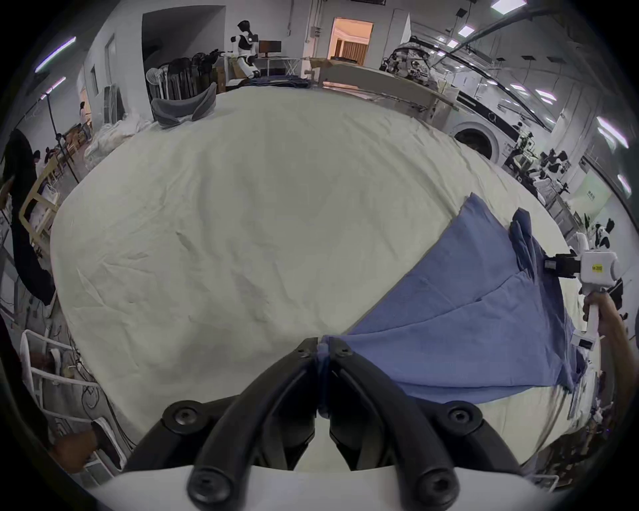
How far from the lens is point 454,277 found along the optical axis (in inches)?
7.42

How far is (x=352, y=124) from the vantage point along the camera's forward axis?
373mm

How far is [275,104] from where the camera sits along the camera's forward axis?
0.398 metres

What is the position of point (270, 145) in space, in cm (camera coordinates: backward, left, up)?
(-26.8, 8.0, 18.0)

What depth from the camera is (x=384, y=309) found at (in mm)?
162

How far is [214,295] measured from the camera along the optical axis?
144 mm

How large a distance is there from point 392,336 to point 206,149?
0.366 m

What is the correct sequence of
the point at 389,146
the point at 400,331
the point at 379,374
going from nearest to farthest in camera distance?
the point at 379,374, the point at 400,331, the point at 389,146

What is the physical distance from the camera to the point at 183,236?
16.3 centimetres

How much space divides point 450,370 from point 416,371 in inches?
1.69

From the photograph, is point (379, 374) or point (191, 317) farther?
point (191, 317)

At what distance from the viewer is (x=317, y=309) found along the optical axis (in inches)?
6.07

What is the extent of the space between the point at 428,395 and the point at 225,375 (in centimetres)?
17.6

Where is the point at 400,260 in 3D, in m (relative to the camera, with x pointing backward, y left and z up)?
(-0.193, -0.087, -0.005)

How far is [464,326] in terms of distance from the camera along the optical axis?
0.156 m

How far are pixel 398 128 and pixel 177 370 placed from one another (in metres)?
0.664

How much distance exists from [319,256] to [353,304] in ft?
0.179

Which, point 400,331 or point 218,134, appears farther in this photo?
point 218,134

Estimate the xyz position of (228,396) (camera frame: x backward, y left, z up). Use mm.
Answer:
(-107, 69, -106)

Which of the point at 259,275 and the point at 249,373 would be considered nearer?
the point at 249,373

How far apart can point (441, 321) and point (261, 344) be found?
0.170 meters

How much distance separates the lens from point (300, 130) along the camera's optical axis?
0.312m

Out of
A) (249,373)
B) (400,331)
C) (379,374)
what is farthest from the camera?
(400,331)
